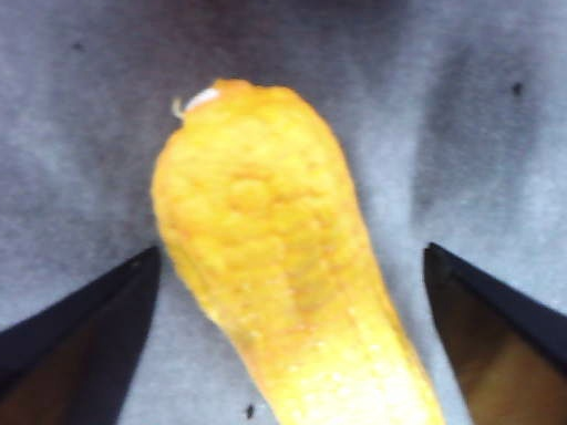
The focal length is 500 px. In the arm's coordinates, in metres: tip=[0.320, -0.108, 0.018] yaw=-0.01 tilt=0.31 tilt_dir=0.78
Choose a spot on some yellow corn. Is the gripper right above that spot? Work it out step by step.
Yellow corn: pixel (274, 271)
Spot straight below the gripper: (291, 261)
Gap right in the picture ≈ -0.010 m
Gap up in the picture ≈ 0.010 m
Picture right, in the arm's axes = (cos(yaw), sin(yaw)) = (cos(-0.01), sin(-0.01)) = (1.000, -0.010)
Picture up, in the arm's axes = (-sin(yaw), cos(yaw)) = (0.010, 1.000)
Move = gap right * picture right + gap up * picture up = -0.010 * (1.000, -0.010) + 0.010 * (0.010, 1.000) = (-0.010, 0.010) m
Goal = tip + move = (0.320, -0.108) + (-0.010, 0.010) = (0.310, -0.098) m
Length of the move = sqrt((-0.010)^2 + 0.010^2) = 0.014 m
Lined up (within 0.02 m)? 0.014 < 0.02, so yes
